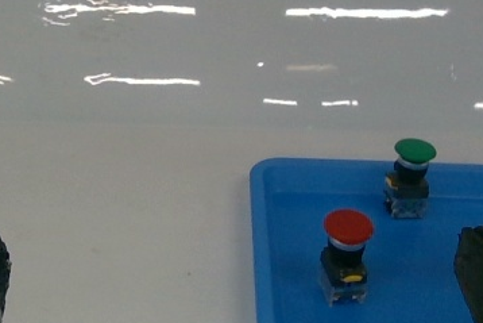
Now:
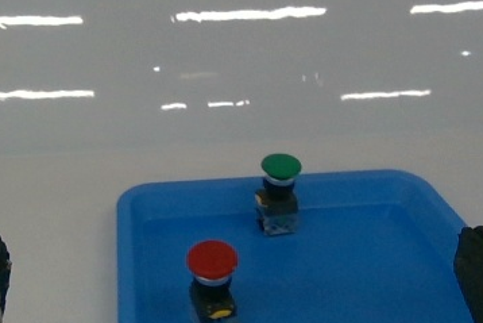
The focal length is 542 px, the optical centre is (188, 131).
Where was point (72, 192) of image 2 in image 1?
[203, 161]
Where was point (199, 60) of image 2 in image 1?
[329, 46]
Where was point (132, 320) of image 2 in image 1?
[268, 275]
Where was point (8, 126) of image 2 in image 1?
[146, 98]
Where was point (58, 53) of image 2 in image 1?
[196, 33]
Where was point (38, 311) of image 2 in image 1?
[177, 260]
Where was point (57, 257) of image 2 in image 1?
[192, 216]
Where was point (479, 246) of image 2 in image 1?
on the gripper
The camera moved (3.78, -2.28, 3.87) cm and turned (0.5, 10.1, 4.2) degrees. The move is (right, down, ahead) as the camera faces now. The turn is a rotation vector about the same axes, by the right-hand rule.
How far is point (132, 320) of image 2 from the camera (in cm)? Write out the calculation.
Match in image 1: (268, 275)
Lens distortion: small
Corrected for the turn = (268, 275) rotated by (-0.5, -10.1, -4.2) degrees = (182, 276)
Disparity in x = 182 − 132 = 50 px
Pixels from centre = 182 − 188 = -6 px
Depth = (focal length × move right − pixels from centre × move ahead) / disparity = (542 × 3.78 − (-6) × 3.87) / 50 = (2048.76 − (-23.22)) / 50 = 2071.98 / 50 = 41.4 cm
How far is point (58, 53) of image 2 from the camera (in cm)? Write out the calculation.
Match in image 1: (196, 33)
Lens distortion: small
Corrected for the turn = (196, 33) rotated by (-0.5, -10.1, -4.2) degrees = (93, 40)
Disparity in x = 93 − 58 = 35 px
Pixels from centre = 93 − 188 = -95 px
Depth = (focal length × move right − pixels from centre × move ahead) / disparity = (542 × 3.78 − (-95) × 3.87) / 35 = (2048.76 − (-367.65)) / 35 = 2416.41 / 35 = 69.0 cm
